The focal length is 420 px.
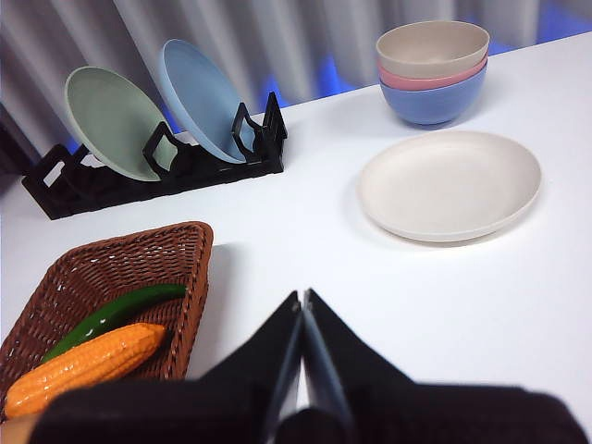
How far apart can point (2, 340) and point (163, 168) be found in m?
0.297

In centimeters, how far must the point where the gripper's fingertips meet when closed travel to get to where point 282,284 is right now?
32.7

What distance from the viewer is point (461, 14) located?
69.3 cm

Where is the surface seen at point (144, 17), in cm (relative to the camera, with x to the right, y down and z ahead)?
(-25.8, -33.2, 68.3)

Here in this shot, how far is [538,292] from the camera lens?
0.366 m

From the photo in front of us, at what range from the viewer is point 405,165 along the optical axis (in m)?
0.538

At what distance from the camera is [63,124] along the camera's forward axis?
823mm

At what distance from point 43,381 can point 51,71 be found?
1.998 feet

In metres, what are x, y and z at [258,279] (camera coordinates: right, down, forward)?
(-0.050, 0.066, 0.461)

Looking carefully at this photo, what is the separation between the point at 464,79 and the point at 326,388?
1.741 ft

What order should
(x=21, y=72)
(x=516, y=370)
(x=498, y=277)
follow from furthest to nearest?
(x=21, y=72) > (x=498, y=277) > (x=516, y=370)

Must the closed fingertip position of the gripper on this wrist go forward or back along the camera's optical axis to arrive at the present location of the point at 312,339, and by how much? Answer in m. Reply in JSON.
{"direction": "back", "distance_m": 0.020}

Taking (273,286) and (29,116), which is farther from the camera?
(29,116)

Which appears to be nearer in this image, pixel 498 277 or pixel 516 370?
pixel 516 370

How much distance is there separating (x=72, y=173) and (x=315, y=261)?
0.444 meters

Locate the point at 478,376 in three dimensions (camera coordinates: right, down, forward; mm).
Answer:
(136, 121, 325)

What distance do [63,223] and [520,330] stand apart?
25.30 inches

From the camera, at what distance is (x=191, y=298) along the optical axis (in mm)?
373

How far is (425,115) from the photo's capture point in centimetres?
57.2

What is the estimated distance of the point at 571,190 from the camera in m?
0.447

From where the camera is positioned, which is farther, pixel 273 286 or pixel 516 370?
pixel 273 286

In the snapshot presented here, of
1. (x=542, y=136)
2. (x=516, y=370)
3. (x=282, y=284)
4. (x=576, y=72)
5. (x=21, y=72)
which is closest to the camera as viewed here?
(x=516, y=370)

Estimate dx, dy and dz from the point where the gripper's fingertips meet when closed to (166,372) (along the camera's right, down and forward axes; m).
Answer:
(-0.104, 0.085, 0.192)

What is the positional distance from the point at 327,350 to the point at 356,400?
1.01 inches

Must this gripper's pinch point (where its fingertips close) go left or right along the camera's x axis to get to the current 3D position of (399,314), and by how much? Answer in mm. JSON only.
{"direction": "right", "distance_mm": 87}

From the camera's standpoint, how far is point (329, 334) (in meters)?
0.098

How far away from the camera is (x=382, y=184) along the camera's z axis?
52.0cm
